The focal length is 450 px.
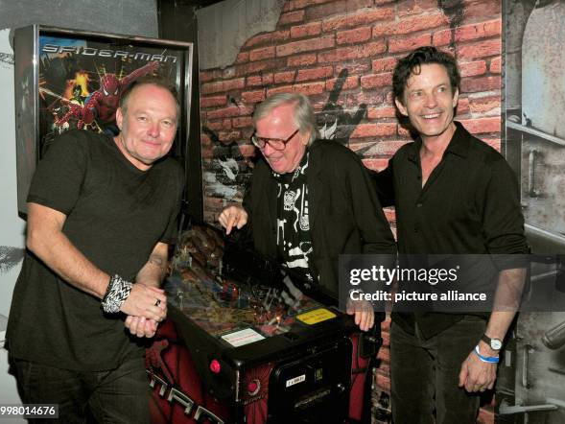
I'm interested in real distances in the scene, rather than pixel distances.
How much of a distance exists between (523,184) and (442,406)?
1009mm

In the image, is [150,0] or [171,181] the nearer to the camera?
[171,181]

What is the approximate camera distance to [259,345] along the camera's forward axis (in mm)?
1347

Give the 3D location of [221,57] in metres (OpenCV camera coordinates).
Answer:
(-0.45, -1.14, 3.35)

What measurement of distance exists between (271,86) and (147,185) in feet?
4.99

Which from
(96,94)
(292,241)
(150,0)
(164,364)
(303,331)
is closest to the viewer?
(303,331)

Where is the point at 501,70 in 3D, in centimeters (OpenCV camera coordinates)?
(98, -63, 202)

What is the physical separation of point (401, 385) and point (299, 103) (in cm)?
132

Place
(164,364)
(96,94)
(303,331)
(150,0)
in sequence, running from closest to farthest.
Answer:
(303,331), (164,364), (96,94), (150,0)

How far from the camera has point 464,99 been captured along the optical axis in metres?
2.14

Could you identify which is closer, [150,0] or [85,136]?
[85,136]

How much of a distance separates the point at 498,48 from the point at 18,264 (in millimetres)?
2816

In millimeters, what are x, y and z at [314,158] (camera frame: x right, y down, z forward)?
(143, -241, 2056)

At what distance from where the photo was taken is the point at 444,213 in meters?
1.72

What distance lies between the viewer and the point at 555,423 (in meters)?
2.04

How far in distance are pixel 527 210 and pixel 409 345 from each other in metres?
0.80

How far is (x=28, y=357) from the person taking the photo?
1660 mm

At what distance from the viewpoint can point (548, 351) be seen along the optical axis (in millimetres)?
2028

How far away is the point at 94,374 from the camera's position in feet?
5.71

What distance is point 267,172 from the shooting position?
2184 mm

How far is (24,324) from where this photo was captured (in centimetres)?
166

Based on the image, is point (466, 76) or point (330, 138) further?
point (330, 138)

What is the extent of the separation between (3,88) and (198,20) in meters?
1.51
